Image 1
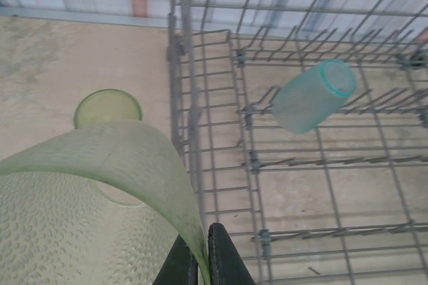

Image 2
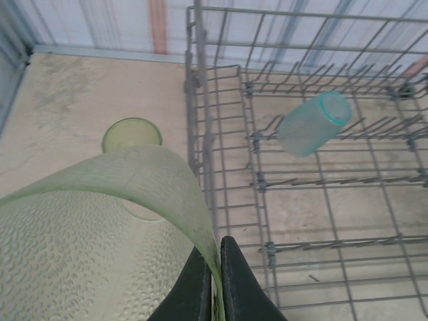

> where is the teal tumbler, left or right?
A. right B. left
A
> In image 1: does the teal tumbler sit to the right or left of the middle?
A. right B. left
A
